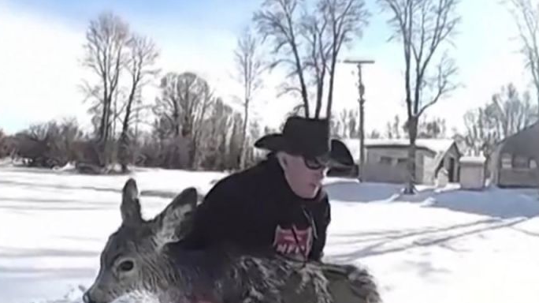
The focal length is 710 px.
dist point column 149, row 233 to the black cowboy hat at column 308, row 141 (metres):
0.65
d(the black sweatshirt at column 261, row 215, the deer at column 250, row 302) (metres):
0.33
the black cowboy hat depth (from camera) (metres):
2.47
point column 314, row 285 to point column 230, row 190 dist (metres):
0.43
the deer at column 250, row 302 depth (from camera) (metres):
2.32
